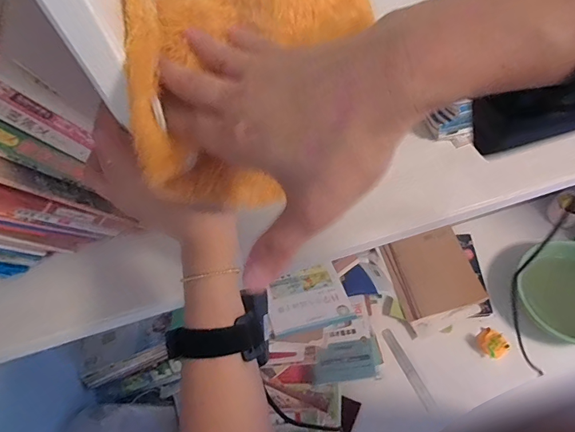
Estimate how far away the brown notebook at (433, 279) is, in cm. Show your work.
Endpoints: (418, 234), (447, 311)
Real size ≈ 22.9 cm
Size in the image = √((447 - 418)² + (311 - 234)²) = 82 px
Focal length ≈ 380 px
Distance = focal length × real size / size in the image = 380 × 22.9 / 82 = 106.1 cm
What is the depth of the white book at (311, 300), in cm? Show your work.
Endpoints: (269, 330), (353, 306)
Real size ≈ 19.4 cm
Size in the image = √((353 - 269)² + (330 - 306)²) = 87 px
Distance = focal length × real size / size in the image = 380 × 19.4 / 87 = 84.7 cm
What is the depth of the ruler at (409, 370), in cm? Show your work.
Endpoints: (384, 329), (433, 411)
Real size ≈ 24.8 cm
Size in the image = √((433 - 384)² + (411 - 329)²) = 96 px
Distance = focal length × real size / size in the image = 380 × 24.8 / 96 = 98.2 cm
